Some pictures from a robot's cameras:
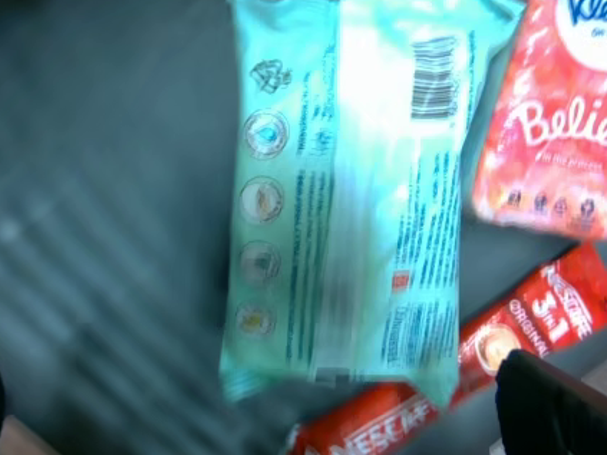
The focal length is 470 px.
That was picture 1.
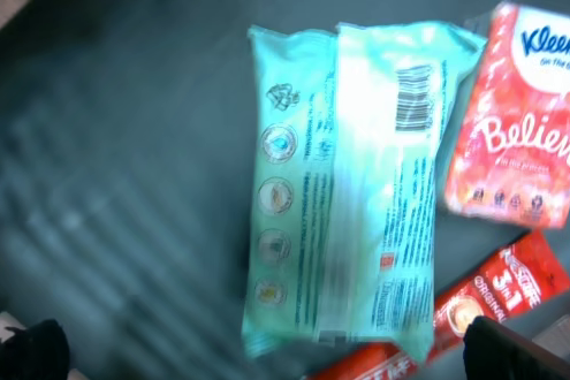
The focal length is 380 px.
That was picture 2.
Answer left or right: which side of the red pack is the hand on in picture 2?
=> left
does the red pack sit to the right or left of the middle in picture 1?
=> right
